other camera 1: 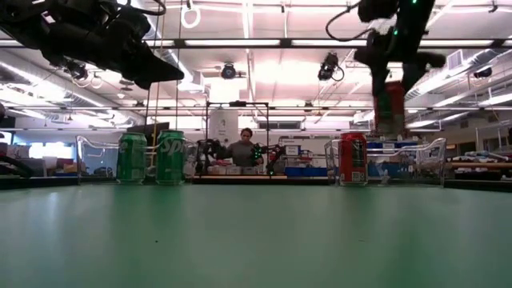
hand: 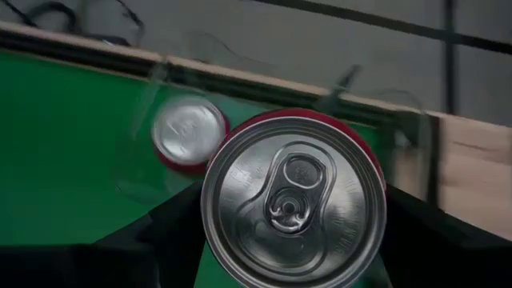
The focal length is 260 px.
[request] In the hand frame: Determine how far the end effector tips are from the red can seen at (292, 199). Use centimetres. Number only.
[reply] 2.6
